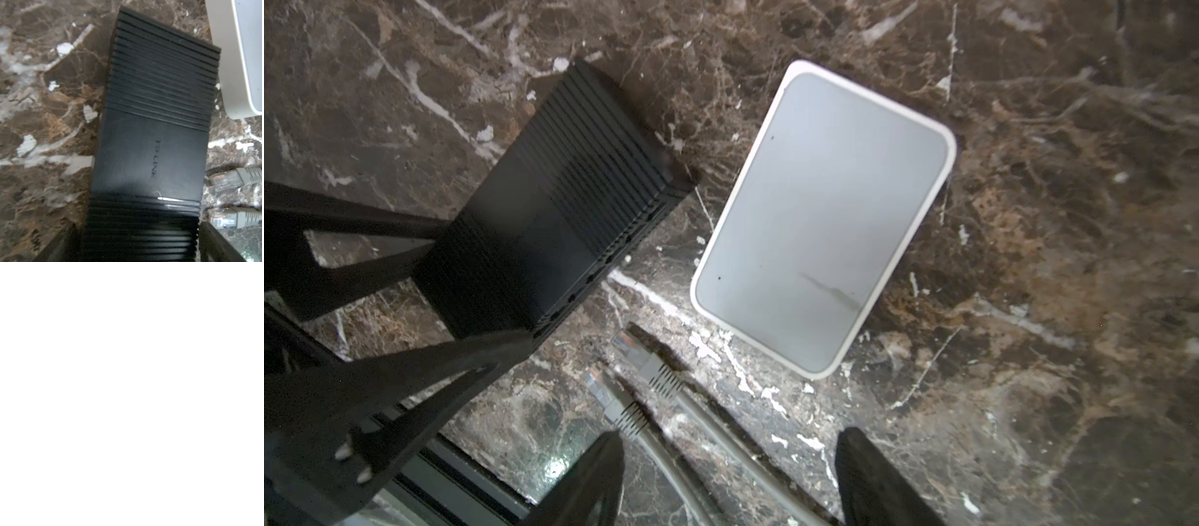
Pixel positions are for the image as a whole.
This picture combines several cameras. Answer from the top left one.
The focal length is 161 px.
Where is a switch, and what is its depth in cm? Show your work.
Location: (150, 146)
Opposite edges: (97, 145), (206, 162)
Size in pixels = sqrt((206 - 97)^2 + (162 - 145)^2) = 110 px
True size ≈ 6.3 cm
Depth = focal length * true size / size in pixels = 161 * 6.3 / 110 = 9.2 cm
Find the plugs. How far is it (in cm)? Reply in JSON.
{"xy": [224, 178], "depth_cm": 12.2}
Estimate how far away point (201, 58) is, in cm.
9.5
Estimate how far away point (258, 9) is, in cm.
11.7
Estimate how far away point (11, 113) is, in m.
0.090
